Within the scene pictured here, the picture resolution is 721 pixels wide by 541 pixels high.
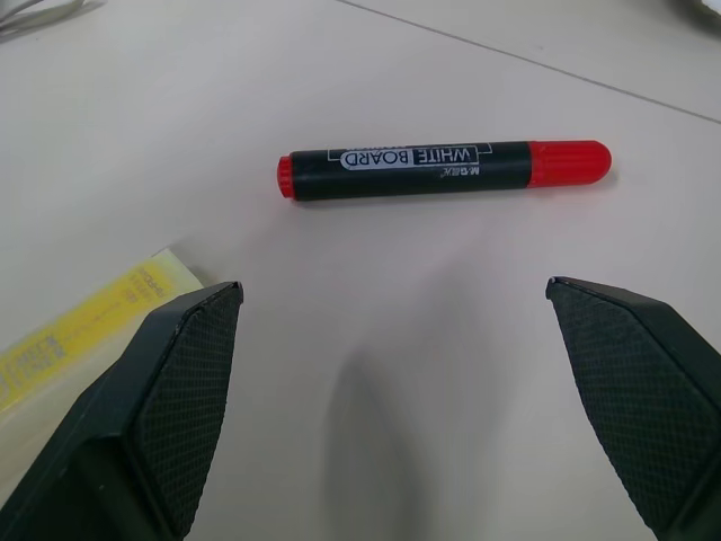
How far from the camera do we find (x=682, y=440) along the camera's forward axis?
0.201 ft

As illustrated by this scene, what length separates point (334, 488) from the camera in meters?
0.110

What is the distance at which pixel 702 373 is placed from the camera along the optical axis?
60mm

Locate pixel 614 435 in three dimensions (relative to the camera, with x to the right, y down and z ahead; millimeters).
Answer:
(45, 28, 76)

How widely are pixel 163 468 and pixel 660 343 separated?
7.4 centimetres

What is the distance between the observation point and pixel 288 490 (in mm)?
109

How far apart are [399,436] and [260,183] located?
0.111m

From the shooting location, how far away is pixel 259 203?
0.563ft

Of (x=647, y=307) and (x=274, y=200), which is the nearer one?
(x=647, y=307)

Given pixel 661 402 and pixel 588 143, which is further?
pixel 588 143

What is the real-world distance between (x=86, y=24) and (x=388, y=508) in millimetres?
300

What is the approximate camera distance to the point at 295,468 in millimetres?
112

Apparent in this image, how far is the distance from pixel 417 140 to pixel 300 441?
12.9cm

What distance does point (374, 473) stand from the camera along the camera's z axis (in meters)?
0.112

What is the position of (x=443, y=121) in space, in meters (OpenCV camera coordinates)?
(0.038, -0.065, 0.193)

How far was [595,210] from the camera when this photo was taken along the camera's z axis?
0.524 feet

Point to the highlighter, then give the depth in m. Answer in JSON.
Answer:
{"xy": [85, 326], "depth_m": 0.130}

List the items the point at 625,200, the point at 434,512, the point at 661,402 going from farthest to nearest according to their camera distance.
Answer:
1. the point at 625,200
2. the point at 434,512
3. the point at 661,402
